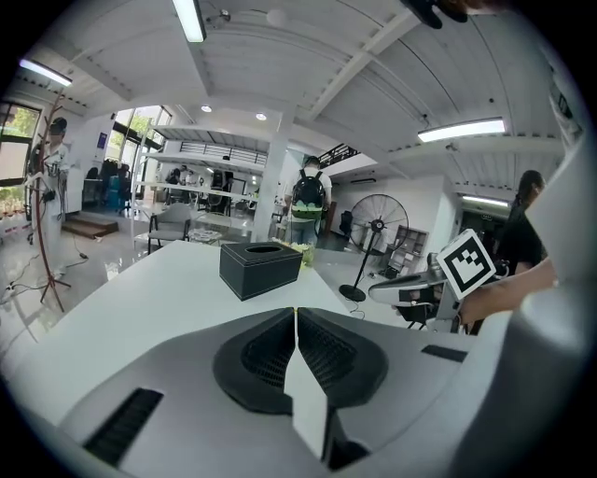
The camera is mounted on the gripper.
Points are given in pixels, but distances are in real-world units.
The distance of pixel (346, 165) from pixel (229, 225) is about 399 centimeters.
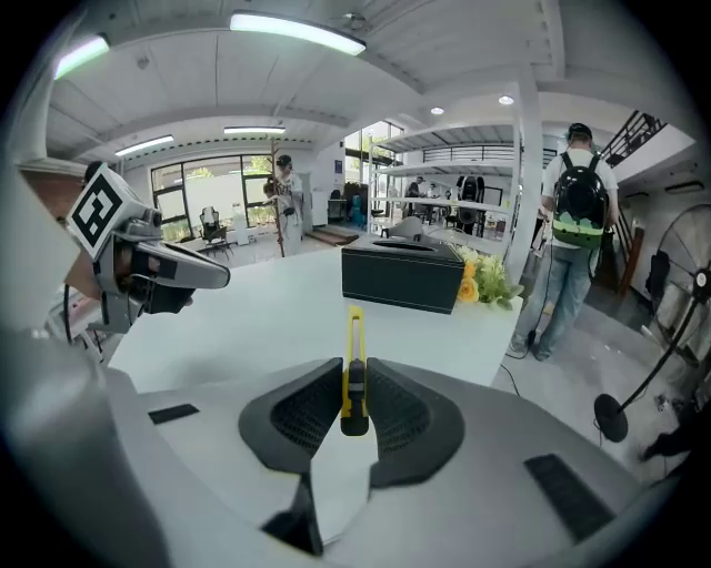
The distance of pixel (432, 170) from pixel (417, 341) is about 234 centimeters.
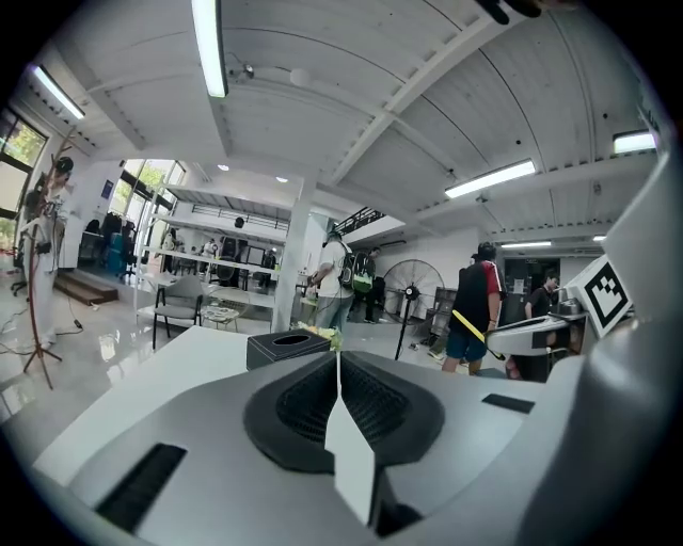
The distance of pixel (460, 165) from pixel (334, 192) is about 203 centimeters.
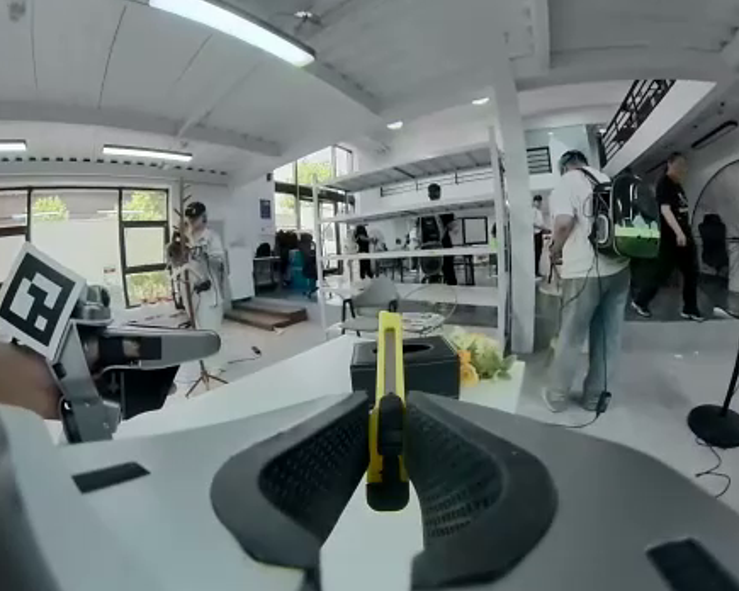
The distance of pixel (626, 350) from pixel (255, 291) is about 590 centimeters.
